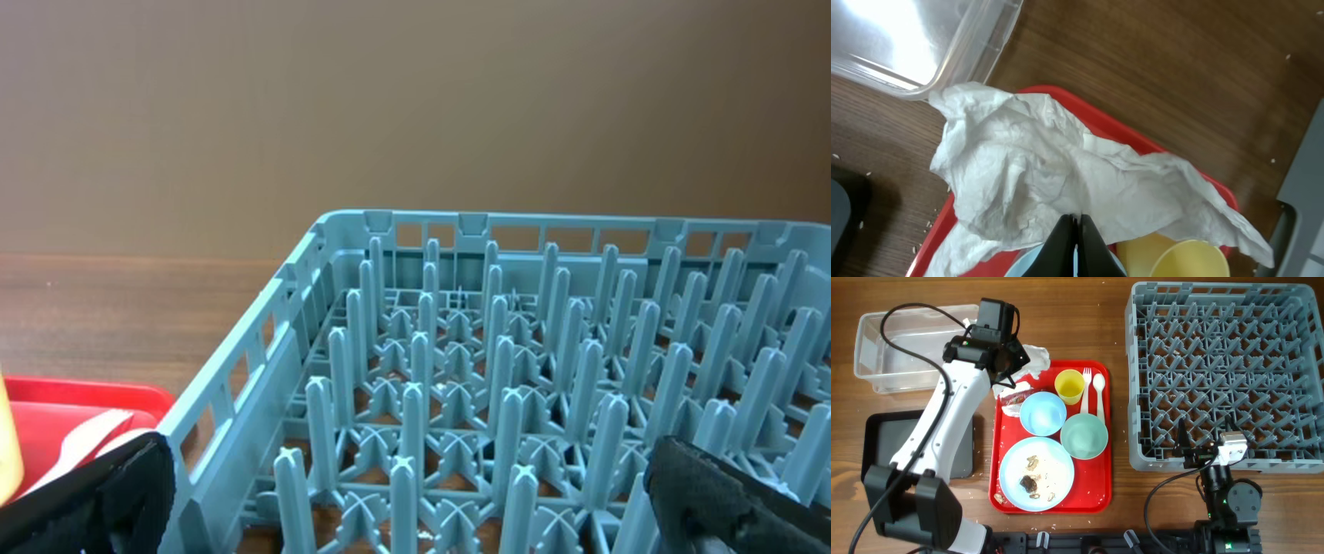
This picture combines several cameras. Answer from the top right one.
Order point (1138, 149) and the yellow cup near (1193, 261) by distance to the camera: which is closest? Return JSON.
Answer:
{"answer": "yellow cup near (1193, 261)"}
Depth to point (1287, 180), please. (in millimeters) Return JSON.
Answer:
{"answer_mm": 317}
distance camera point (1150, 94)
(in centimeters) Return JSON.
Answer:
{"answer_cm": 27.7}
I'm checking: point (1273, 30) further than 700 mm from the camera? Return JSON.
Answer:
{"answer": false}
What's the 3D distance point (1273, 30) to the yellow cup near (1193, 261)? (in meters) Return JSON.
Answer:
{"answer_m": 0.303}
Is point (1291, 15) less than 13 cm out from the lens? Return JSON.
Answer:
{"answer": false}
